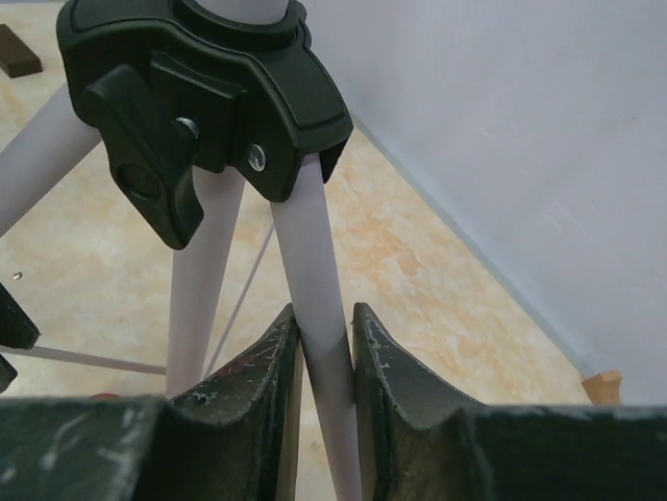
Prompt: Tell me the distance from the viewpoint to pixel (188,224). Measure in cm.
Response: 10.8

Prompt: Pixel (377,289) — depth? Measure in cm.
Response: 41.3

Prompt: Farther one, pixel (70,140) or pixel (121,254)?
Response: pixel (121,254)

Prompt: Pixel (35,283) and pixel (184,382): which one is nearer to the camera?
Response: pixel (184,382)

Prompt: What distance separates pixel (405,193) from the camera? Measure in cm.
Response: 50.5

Prompt: Distance between pixel (35,283) and pixel (405,193) please
Measure in cm.
Response: 35.6

